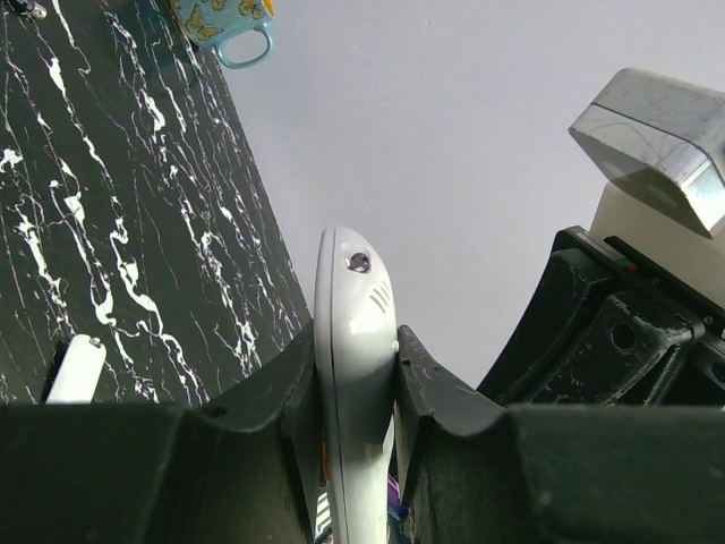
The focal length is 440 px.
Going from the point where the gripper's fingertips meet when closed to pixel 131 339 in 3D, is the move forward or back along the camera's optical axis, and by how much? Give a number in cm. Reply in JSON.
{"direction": "forward", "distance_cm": 17.6}

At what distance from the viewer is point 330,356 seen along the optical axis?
10.3cm

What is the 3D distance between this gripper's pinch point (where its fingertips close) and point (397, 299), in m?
0.656

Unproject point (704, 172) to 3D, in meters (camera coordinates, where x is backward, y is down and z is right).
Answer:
(-0.111, -0.026, 0.087)

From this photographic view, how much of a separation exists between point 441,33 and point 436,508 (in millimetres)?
778

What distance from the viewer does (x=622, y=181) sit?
14.5 cm

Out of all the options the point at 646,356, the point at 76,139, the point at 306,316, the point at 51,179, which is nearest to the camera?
the point at 646,356

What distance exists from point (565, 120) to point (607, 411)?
0.789 metres

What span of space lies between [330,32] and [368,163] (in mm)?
222

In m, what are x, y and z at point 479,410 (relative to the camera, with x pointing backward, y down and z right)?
(-0.078, 0.024, 0.020)

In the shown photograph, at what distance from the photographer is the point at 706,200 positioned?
0.119 meters

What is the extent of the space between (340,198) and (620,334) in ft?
2.179

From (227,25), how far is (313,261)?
1.274 feet

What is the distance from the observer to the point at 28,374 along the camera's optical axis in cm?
23.9

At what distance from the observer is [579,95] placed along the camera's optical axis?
0.701 metres

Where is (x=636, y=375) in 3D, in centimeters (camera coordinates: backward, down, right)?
(-13.7, 3.1, 8.5)

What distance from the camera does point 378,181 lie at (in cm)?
76.3

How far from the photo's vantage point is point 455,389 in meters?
0.090

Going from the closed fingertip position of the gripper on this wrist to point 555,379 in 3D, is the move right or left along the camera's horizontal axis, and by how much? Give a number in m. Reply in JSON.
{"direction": "right", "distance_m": 0.071}

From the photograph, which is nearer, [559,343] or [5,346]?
[559,343]

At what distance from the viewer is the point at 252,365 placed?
49.6 centimetres

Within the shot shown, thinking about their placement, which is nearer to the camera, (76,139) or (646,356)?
(646,356)

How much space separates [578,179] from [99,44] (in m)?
0.684

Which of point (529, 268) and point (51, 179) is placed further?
point (529, 268)

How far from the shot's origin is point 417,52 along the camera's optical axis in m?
0.716

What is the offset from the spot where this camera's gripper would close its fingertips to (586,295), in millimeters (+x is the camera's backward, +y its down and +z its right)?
(-2, -13, 78)

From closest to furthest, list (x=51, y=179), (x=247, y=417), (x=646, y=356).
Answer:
1. (x=247, y=417)
2. (x=646, y=356)
3. (x=51, y=179)
